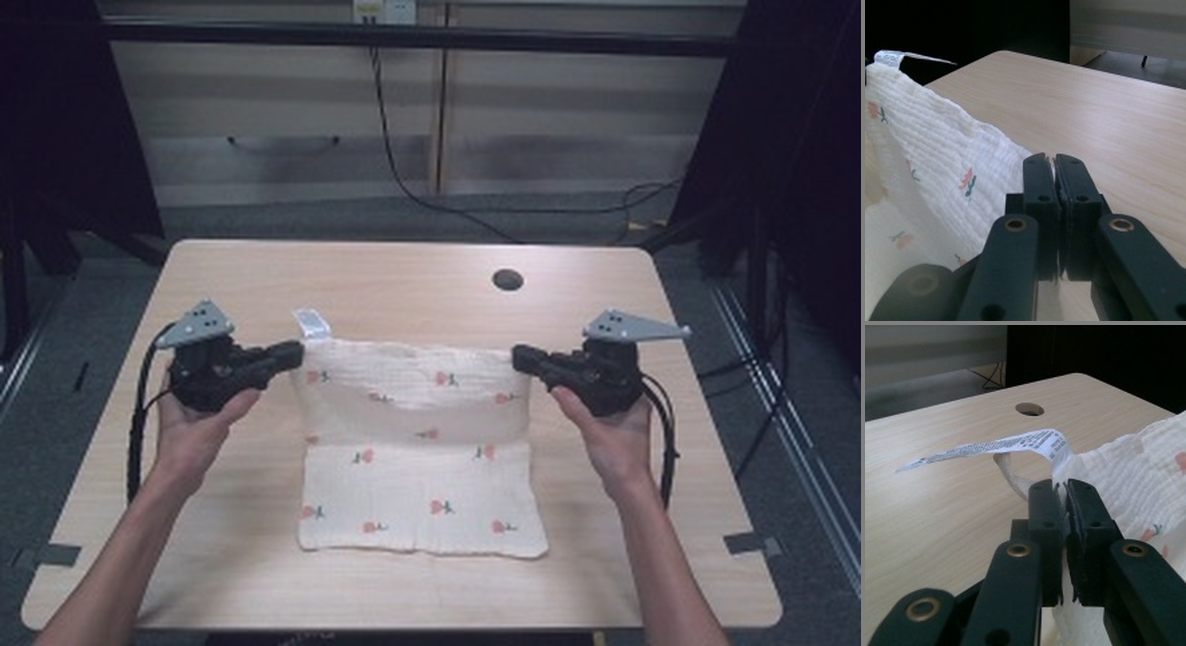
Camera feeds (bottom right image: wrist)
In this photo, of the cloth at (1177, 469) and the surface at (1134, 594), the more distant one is the cloth at (1177, 469).
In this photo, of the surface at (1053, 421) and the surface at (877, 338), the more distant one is the surface at (877, 338).
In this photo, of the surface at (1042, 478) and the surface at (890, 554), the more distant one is the surface at (1042, 478).
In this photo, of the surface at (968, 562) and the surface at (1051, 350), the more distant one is the surface at (1051, 350).
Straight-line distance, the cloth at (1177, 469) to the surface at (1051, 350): forty-eight inches.
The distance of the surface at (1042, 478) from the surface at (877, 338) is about fifty-two inches.
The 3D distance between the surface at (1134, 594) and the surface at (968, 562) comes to eight inches.
